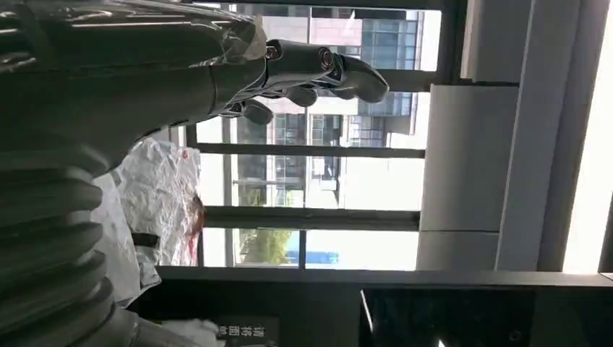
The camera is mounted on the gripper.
Prompt: Can you tell how far the spot at (374,175) is from the camera (feet)? Roughly is fine.
Response: 7 feet

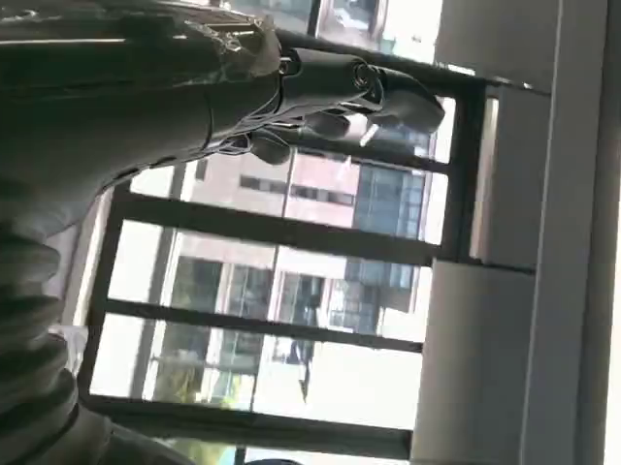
Prompt: Can you tell how far the spot at (239,344) is from the camera (feet)? Roughly is fine.
Response: 7 feet

